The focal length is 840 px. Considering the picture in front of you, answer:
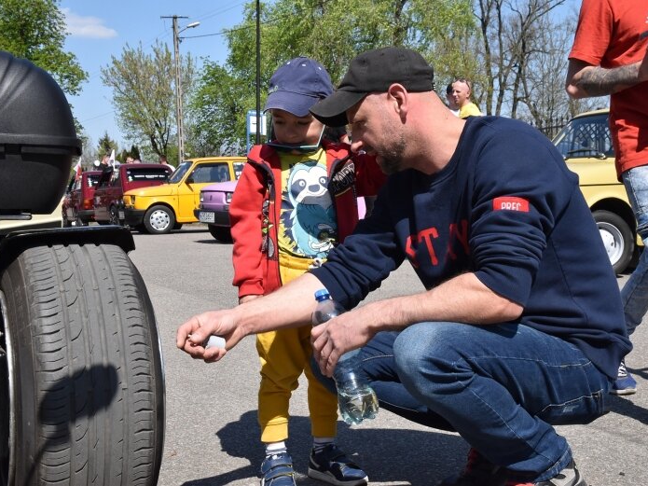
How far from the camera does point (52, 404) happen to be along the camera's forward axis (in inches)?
79.9

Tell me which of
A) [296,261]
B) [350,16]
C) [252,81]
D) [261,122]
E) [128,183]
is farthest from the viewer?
[252,81]

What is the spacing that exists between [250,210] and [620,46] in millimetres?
1822

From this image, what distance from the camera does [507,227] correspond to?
2.26m

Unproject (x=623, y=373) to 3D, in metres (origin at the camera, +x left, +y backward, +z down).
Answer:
(-1.47, -4.14, 0.64)

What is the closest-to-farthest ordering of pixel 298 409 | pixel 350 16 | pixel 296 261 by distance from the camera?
pixel 296 261 → pixel 298 409 → pixel 350 16

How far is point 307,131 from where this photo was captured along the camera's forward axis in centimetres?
327

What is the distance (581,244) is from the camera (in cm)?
245

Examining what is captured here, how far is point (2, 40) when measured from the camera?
1468 inches

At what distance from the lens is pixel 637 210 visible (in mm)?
3608

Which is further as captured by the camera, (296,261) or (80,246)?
(296,261)

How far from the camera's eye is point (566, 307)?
245 centimetres

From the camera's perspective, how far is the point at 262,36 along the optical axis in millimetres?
43174

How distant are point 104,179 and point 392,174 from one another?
62.1 feet

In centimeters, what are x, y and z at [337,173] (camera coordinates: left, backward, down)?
(-5, -325, -27)

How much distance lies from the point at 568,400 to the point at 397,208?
2.69 feet

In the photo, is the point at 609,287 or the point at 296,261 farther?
the point at 296,261

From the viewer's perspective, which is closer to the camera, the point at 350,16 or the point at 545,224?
the point at 545,224

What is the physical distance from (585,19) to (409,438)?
1994 millimetres

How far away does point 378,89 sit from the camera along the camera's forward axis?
8.37ft

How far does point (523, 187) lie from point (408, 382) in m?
0.64

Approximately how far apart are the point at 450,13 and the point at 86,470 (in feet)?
114

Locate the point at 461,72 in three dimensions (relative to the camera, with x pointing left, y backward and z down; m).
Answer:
(-5.49, -33.75, -6.83)
